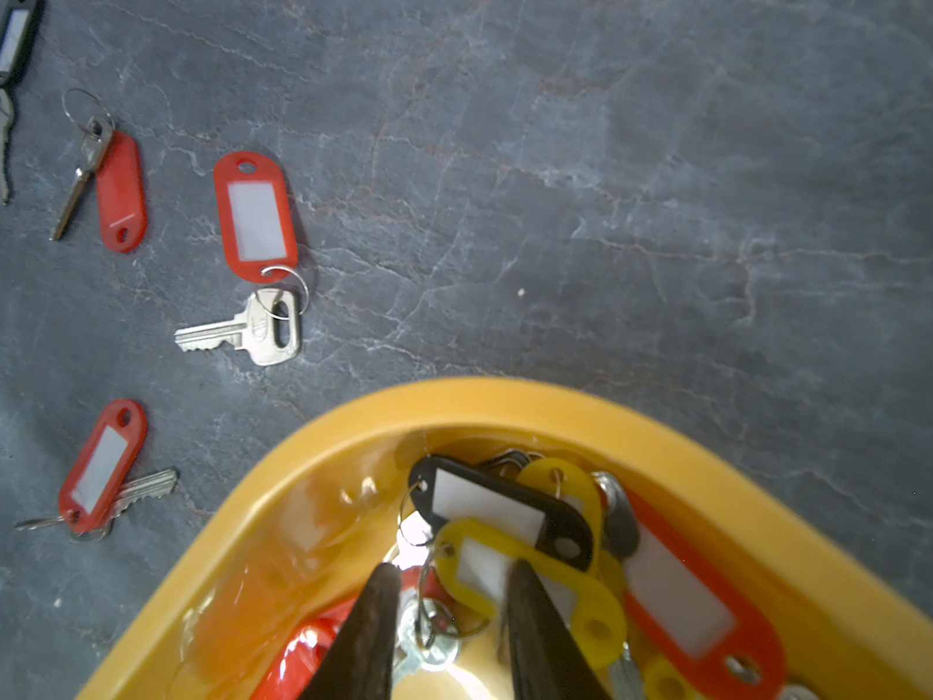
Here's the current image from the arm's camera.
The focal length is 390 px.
Would a robot be mistaken if it reported that the black-tagged key at (x=12, y=37) appears left of the yellow tag at (x=582, y=606) in the camera image? Return JSON.
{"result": "no"}
Which side of the yellow tag at (x=582, y=606), right or left in the camera view, faces away from the black-tagged key at (x=12, y=37)? Return JSON.
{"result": "right"}
If I tell someone to run a cable straight from the camera to one object, which needs more cable, the black-tagged key at (x=12, y=37) or the yellow tag at (x=582, y=606)? Return JSON.
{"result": "the black-tagged key"}
Suppose the yellow tag at (x=582, y=606) were placed in the black-tagged key at (x=12, y=37)'s spot. Would it appear larger in the camera image than it does now? Return JSON.
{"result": "no"}
